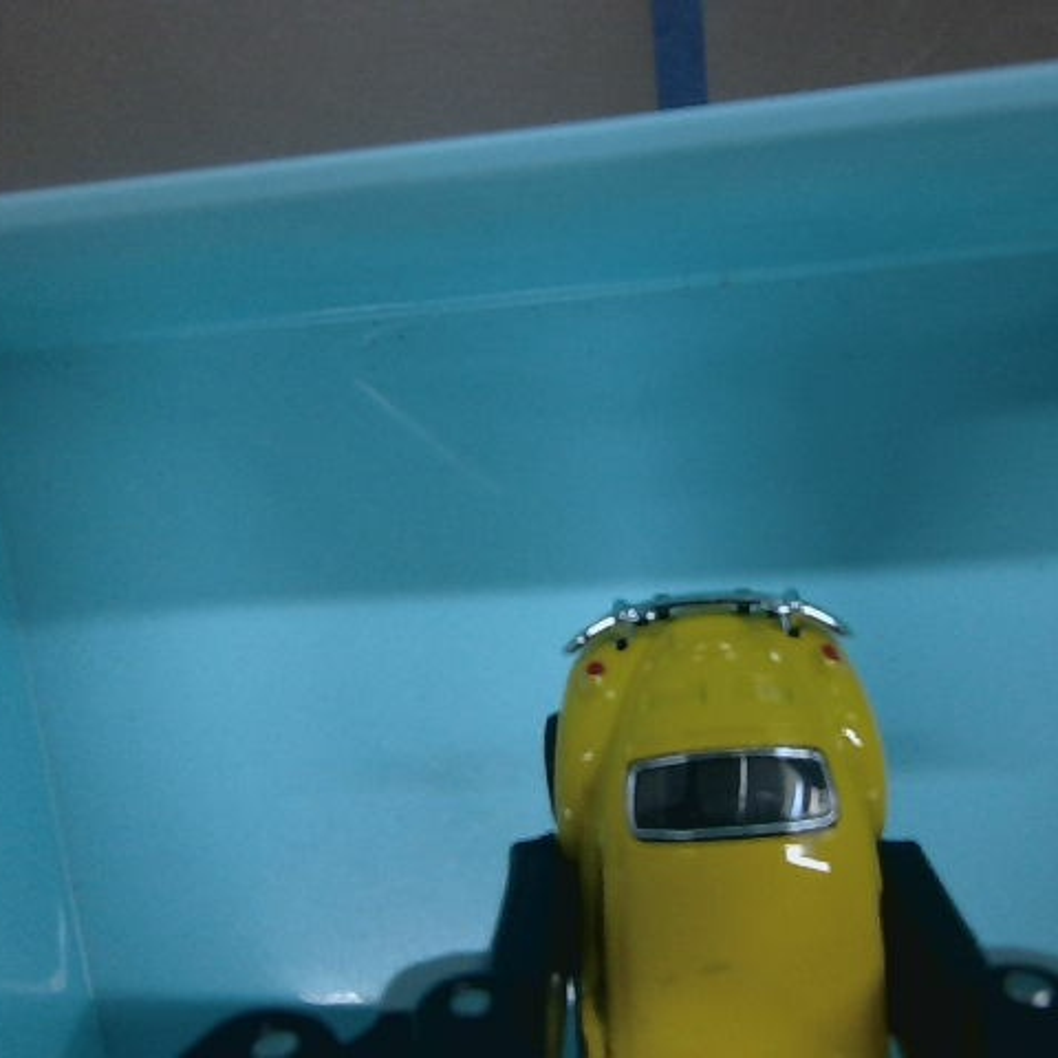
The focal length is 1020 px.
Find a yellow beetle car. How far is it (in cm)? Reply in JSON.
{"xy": [717, 743], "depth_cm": 13.2}
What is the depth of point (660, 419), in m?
0.21
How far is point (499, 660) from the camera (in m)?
0.22
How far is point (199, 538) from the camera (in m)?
0.23
